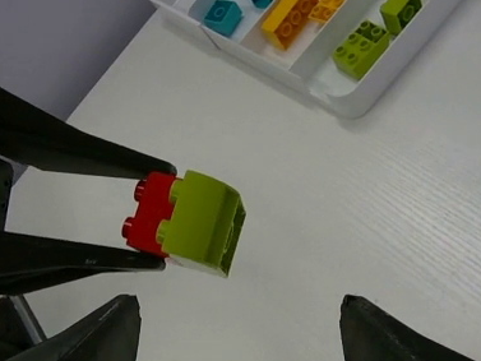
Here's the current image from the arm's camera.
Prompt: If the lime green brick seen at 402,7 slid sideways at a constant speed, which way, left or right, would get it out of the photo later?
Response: left

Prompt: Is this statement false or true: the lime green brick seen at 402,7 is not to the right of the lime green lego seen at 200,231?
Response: false

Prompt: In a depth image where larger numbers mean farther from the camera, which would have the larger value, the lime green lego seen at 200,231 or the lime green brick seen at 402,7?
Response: the lime green brick

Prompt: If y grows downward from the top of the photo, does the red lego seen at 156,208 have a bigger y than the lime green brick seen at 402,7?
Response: yes

